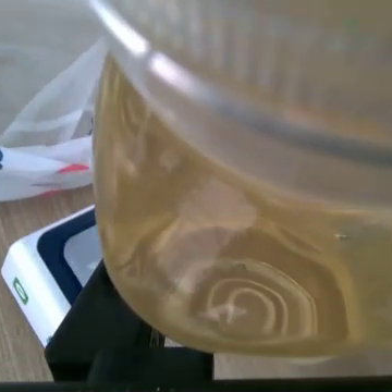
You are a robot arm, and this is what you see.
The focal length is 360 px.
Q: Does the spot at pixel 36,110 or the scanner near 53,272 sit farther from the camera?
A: The spot at pixel 36,110, it's more distant.
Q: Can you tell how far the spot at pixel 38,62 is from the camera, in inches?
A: The depth is 13.3 inches.
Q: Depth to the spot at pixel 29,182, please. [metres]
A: Roughly 0.266 metres from the viewpoint.
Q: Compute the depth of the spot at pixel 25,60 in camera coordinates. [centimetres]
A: Approximately 33.3 centimetres.
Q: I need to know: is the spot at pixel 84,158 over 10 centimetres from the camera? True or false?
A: true
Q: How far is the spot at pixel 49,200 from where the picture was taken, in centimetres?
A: The spot at pixel 49,200 sits about 28.9 centimetres away.
